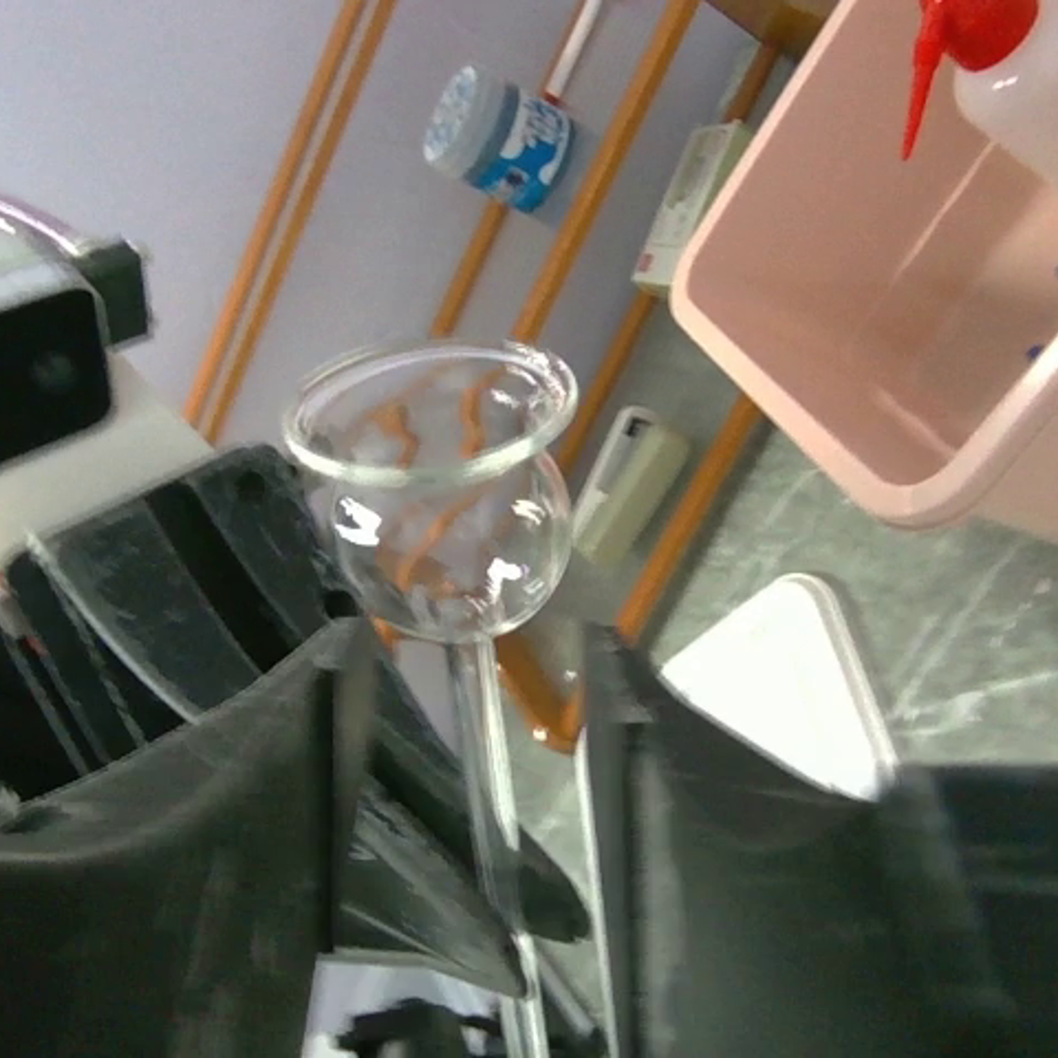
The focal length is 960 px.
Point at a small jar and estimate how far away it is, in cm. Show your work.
Pixel: (501, 131)
Endpoints: (436, 106), (562, 169)
Size in the image = √((562 - 436)² + (169 - 106)²) = 141 px
Actual size ≈ 8.5 cm
Depth = focal length · actual size / size in the image = 960 · 8.5 / 141 = 57.9 cm
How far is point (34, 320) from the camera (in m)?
0.189
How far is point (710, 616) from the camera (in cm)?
58.3
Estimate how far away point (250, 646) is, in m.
0.196
